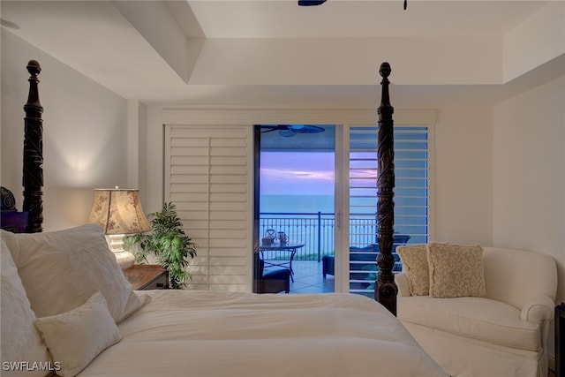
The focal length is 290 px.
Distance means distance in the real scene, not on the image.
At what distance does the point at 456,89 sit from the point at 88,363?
3.10 m

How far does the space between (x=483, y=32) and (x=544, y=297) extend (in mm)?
2099

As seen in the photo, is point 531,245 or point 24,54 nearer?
point 24,54

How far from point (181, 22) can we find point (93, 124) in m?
1.09

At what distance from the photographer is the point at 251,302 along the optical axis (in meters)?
1.51

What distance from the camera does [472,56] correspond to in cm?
246

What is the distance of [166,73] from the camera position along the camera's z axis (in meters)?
2.32

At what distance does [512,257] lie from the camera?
8.37 ft

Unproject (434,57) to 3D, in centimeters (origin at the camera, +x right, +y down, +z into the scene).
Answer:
(129, -111, 248)

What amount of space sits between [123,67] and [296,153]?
184cm

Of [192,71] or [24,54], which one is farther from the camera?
[192,71]

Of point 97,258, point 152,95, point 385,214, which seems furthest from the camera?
point 152,95

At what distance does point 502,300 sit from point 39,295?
3123mm

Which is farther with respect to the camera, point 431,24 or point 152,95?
point 152,95

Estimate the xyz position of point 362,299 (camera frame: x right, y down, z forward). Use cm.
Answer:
(43, 60, 158)

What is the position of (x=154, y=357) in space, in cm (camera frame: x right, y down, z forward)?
(-43, 56, 98)

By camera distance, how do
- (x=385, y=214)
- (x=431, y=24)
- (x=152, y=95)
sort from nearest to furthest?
1. (x=385, y=214)
2. (x=431, y=24)
3. (x=152, y=95)

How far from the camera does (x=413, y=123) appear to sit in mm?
3145

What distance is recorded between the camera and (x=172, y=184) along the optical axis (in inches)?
127

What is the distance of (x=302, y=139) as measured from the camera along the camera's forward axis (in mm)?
3326

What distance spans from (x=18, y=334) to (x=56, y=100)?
175 cm

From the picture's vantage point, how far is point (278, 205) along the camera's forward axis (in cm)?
335

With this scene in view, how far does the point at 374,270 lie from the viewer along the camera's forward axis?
3178 mm
